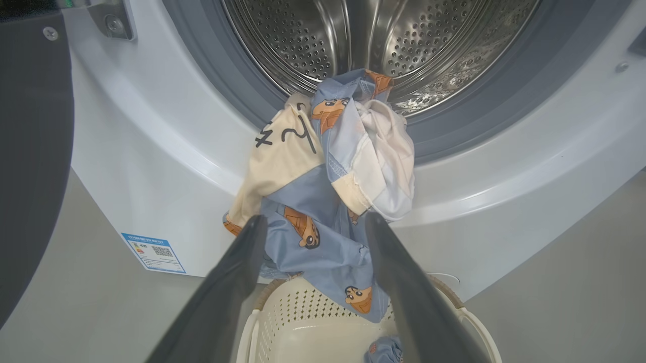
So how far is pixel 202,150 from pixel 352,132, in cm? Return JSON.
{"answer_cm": 14.4}
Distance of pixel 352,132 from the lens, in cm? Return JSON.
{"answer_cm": 21.1}
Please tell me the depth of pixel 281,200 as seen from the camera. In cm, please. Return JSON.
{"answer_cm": 21.5}
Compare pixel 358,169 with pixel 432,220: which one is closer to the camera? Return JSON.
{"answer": "pixel 358,169"}
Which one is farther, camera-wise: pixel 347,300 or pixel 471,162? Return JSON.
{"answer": "pixel 347,300"}
